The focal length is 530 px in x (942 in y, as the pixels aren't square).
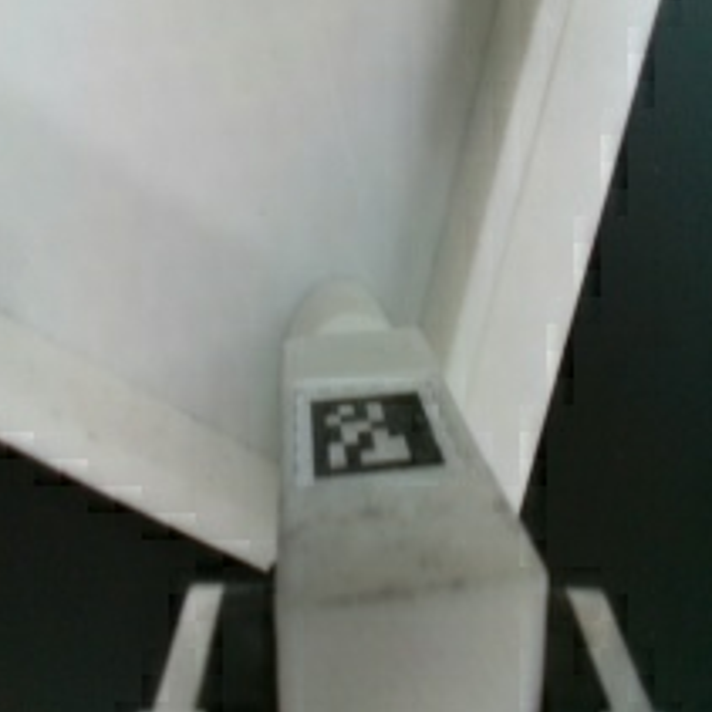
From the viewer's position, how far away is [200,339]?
0.15 m

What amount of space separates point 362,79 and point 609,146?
6.2 centimetres

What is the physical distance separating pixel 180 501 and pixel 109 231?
0.149 ft

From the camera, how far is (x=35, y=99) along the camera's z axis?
13.1 centimetres

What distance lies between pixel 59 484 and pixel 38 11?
2.71 inches

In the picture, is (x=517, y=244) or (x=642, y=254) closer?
(x=517, y=244)

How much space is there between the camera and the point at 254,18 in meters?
0.14

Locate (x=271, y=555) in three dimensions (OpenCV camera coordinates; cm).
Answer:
(-2.0, 2.7, 13.0)

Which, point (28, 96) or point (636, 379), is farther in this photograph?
point (636, 379)

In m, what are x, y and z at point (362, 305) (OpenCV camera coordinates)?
(0.002, -0.007, 0.136)

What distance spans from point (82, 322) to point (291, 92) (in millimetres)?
64

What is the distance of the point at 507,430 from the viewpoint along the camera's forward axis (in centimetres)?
13.3

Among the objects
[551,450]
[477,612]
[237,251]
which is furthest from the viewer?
[551,450]

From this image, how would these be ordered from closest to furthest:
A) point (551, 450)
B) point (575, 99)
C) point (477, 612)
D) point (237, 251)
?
point (477, 612), point (575, 99), point (237, 251), point (551, 450)

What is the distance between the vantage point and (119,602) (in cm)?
15.4

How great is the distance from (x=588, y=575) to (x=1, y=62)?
187mm

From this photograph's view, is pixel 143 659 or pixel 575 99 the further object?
pixel 143 659

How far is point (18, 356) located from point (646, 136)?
17.1 centimetres

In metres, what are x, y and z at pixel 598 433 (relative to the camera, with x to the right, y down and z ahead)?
(0.077, 0.014, 0.168)

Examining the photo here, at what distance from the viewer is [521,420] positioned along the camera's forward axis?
13.3 centimetres

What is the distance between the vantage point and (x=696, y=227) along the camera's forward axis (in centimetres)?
16.3

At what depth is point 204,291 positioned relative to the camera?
144 millimetres

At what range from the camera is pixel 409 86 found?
143 mm
